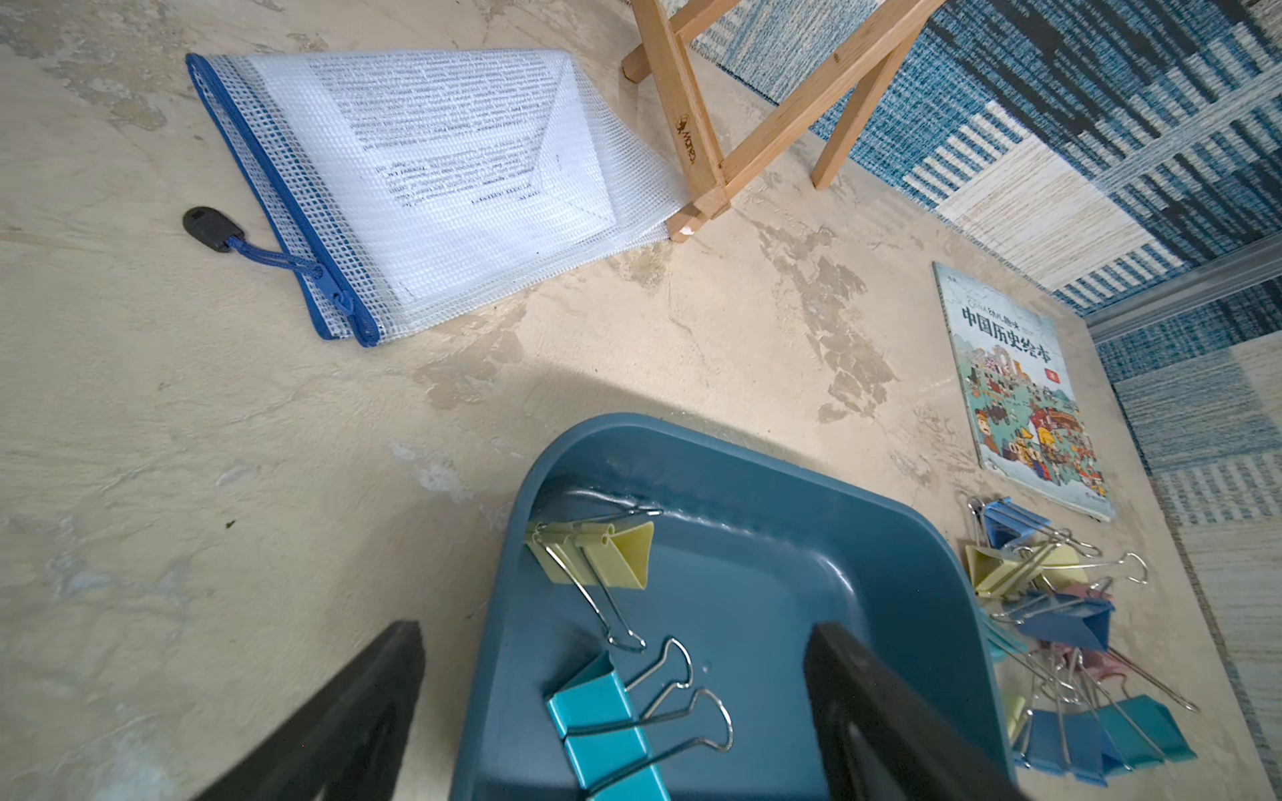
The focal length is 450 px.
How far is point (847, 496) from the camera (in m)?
0.209
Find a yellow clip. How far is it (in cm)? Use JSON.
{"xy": [616, 549], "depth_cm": 16.7}
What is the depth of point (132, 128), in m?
0.201
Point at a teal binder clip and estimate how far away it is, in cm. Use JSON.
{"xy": [603, 738], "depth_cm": 17.5}
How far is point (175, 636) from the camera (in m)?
0.148
